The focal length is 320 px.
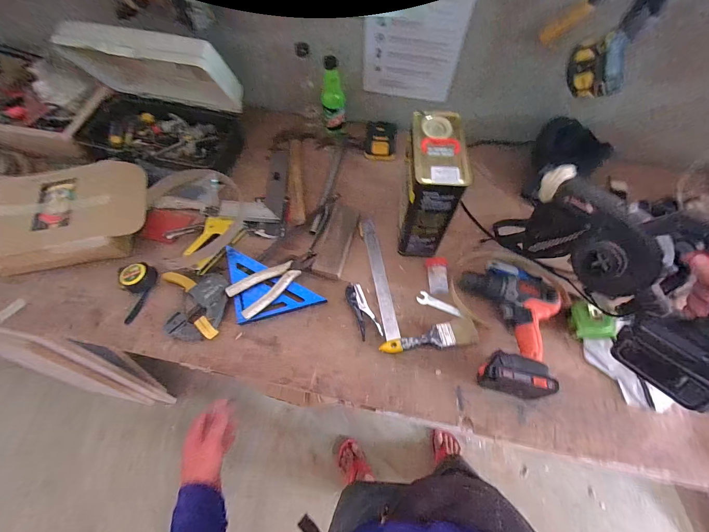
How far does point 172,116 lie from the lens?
86.4 centimetres

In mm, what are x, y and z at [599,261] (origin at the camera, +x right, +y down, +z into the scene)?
(335, -6, 441)

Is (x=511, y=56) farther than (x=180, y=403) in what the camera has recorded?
No

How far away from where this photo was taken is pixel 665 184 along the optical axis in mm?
715

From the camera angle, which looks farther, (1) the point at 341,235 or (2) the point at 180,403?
(2) the point at 180,403

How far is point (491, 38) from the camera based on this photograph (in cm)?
66.3

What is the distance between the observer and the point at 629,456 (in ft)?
1.79

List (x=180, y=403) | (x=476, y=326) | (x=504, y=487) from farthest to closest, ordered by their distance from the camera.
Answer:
(x=180, y=403) → (x=504, y=487) → (x=476, y=326)

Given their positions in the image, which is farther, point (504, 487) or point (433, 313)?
point (504, 487)

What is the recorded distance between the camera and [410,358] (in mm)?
616

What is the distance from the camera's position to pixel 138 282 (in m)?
0.67

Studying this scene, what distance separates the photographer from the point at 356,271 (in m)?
0.69

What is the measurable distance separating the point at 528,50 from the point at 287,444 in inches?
56.27

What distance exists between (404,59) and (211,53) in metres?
0.42

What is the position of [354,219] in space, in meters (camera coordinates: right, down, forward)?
(0.001, -0.108, 0.744)

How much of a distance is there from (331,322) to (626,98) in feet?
2.63

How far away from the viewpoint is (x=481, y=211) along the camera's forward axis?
84.4 cm

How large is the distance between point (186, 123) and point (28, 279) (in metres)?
0.52

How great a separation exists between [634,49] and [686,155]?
24.4cm

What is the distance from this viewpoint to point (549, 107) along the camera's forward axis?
70.3 centimetres

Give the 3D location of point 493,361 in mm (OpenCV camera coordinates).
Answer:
(240, 165, 554)

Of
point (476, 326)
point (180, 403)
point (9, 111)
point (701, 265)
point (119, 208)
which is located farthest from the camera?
point (180, 403)

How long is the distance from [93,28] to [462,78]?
794 millimetres
